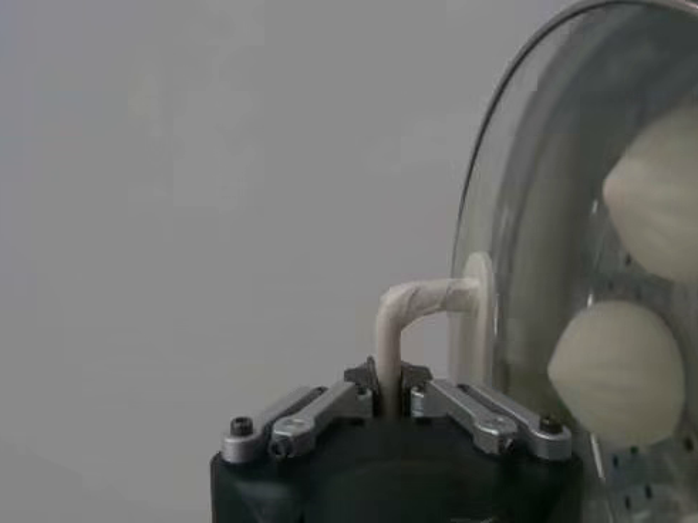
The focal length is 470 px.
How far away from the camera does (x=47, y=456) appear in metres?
0.454

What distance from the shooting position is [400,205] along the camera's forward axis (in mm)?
479

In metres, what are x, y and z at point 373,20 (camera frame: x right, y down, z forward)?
(0.026, -0.261, 0.511)

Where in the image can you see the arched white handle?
[425, 304]

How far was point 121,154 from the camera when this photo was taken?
476 mm

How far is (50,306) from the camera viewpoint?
0.465 m

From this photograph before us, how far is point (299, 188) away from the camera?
47.4 centimetres

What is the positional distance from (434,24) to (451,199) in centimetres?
19.7

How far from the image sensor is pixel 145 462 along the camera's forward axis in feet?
1.495

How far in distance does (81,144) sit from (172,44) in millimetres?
137

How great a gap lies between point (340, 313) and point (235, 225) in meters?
0.137

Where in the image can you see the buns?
(697, 191)

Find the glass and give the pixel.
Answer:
(526, 229)

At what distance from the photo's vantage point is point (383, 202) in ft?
1.569

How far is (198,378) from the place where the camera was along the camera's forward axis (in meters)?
0.465

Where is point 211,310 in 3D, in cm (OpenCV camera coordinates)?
(-13.8, 4.9, 46.9)

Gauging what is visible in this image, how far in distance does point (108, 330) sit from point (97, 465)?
131mm
